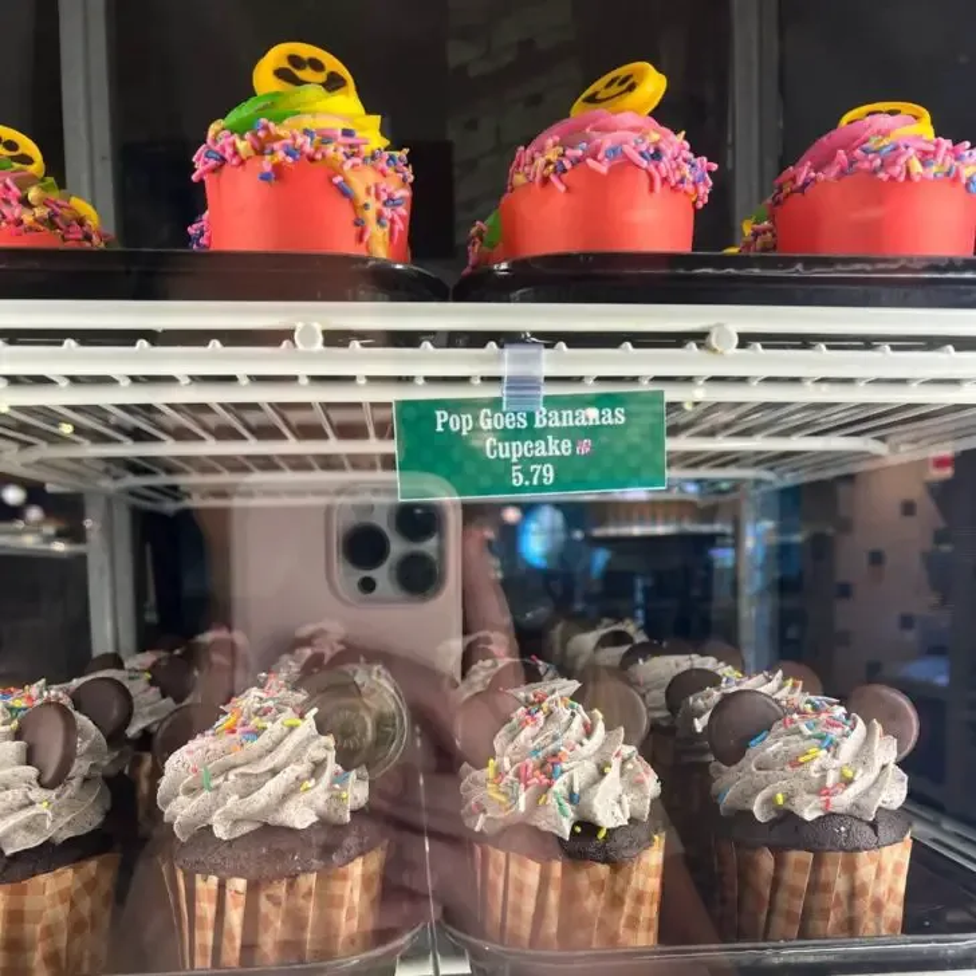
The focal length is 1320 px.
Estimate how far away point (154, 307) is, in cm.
43.3
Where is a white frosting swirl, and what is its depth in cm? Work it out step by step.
Position in the image: (259, 771)
Opposite edges: (160, 787), (363, 771)
Apparent span = √((363 - 160)² + (787 - 771)²) = 204 px
True span ≈ 7.9 cm
Distance from the camera = focal length × true span / apparent span = 1320 × 7.9 / 204 = 51.1 cm
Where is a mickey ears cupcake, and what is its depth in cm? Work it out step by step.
Position in the image: (813, 814)
Opposite edges: (805, 937), (818, 699)
Apparent span = √((818 - 805)² + (937 - 699)²) = 238 px
True span ≈ 9.5 cm
Distance from the camera = focal length × true span / apparent span = 1320 × 9.5 / 238 = 52.7 cm
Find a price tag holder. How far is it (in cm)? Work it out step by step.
Position in the image: (531, 447)
Opposite edges: (397, 452), (662, 441)
Apparent span = √((662 - 397)² + (452 - 441)²) = 265 px
True span ≈ 9.1 cm
Distance from the camera = focal length × true span / apparent span = 1320 × 9.1 / 265 = 45.3 cm
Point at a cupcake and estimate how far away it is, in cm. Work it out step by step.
Position in the image: (268, 839)
Opposite edges: (255, 689), (282, 963)
Apparent span = √((282 - 255)² + (963 - 689)²) = 275 px
True span ≈ 10.3 cm
Distance from the camera = focal length × true span / apparent span = 1320 × 10.3 / 275 = 49.4 cm
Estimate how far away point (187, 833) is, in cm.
50.1
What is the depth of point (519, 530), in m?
0.659
